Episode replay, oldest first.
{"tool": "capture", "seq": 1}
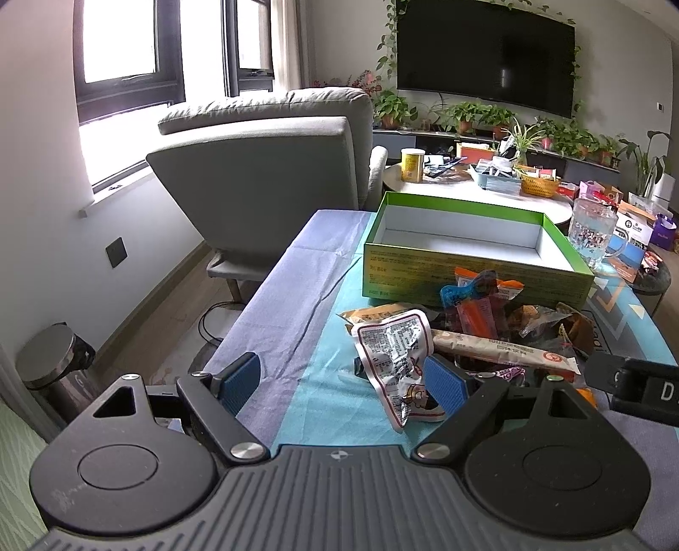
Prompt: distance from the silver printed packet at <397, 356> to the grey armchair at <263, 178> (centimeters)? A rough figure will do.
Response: 62

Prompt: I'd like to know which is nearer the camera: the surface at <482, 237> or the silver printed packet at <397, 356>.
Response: silver printed packet at <397, 356>

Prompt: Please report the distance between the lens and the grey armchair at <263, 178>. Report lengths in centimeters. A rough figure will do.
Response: 74

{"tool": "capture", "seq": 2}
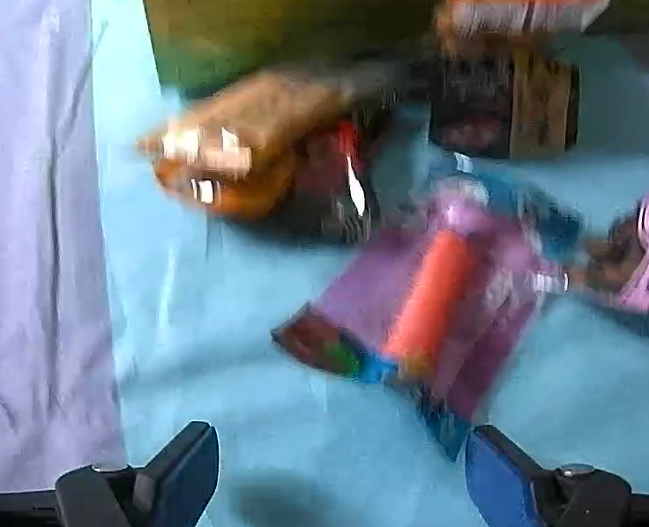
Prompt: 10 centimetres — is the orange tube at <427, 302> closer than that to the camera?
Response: no

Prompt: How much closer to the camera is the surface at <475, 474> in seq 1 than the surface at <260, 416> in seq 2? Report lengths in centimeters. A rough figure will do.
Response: 12

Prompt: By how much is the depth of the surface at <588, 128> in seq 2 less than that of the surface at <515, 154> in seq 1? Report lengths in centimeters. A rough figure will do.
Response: 96

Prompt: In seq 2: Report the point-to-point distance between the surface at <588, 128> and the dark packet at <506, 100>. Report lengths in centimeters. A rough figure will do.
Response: 5

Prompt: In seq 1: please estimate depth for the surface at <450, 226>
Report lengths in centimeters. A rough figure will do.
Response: 50

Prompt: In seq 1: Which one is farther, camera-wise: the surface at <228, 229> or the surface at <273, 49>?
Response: surface at <273, 49>

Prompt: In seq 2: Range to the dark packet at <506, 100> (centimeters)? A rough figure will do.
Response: 23

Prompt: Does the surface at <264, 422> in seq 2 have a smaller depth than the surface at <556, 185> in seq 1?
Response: yes

